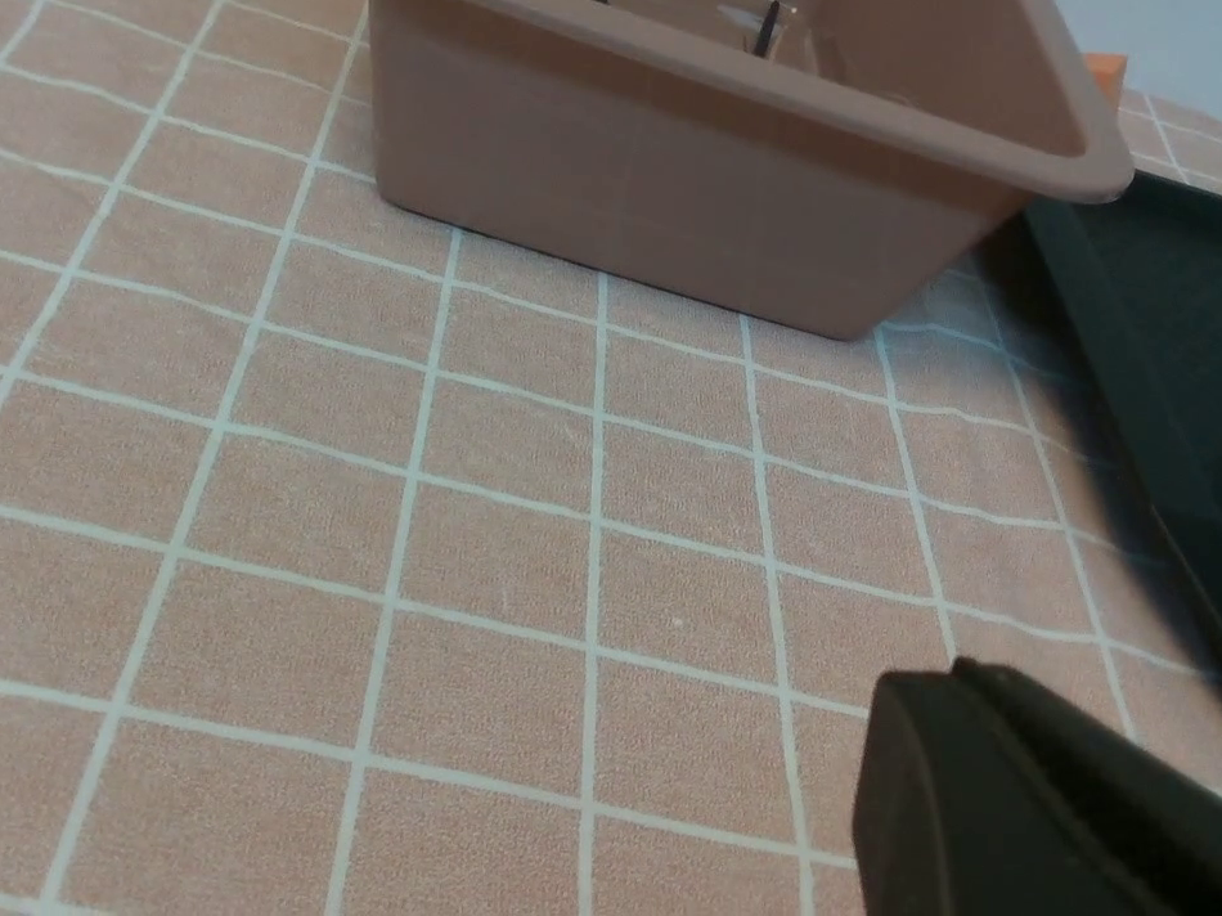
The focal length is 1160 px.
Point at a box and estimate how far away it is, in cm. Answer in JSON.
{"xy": [669, 182], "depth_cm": 32.5}
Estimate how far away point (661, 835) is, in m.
0.239
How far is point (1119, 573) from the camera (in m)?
0.338
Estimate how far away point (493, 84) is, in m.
0.306
